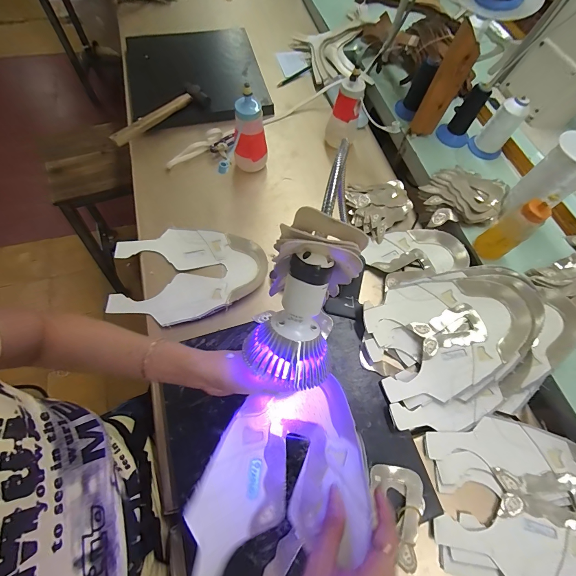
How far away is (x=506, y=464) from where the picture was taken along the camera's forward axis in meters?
0.414

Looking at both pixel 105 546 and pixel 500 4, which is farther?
pixel 500 4

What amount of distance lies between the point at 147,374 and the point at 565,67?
3.019ft

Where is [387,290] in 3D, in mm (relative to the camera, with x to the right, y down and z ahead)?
(170, 4, 514)

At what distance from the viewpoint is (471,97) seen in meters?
0.589

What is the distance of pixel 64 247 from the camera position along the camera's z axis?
4.275 feet

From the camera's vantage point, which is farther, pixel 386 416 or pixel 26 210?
pixel 26 210

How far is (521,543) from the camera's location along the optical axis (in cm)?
37.3

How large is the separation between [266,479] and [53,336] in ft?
0.900

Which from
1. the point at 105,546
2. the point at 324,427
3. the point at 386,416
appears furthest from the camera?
the point at 386,416

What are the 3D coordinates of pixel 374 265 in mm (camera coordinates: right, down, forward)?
(153, -39, 531)

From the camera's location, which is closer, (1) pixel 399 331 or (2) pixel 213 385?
(2) pixel 213 385

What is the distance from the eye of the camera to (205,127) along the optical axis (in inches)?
25.89

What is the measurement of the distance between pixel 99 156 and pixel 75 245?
2.031 feet

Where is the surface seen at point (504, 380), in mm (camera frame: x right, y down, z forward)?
(318, 136, 443)

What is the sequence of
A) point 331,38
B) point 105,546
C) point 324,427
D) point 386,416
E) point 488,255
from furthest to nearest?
point 331,38 > point 488,255 > point 386,416 > point 324,427 > point 105,546

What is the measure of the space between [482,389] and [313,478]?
29.6 centimetres

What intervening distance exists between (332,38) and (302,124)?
0.914ft

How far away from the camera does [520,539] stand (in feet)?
1.232

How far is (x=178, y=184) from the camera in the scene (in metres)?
0.614

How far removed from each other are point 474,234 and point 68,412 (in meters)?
0.641

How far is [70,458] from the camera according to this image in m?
0.231

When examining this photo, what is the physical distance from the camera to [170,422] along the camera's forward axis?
1.290 feet
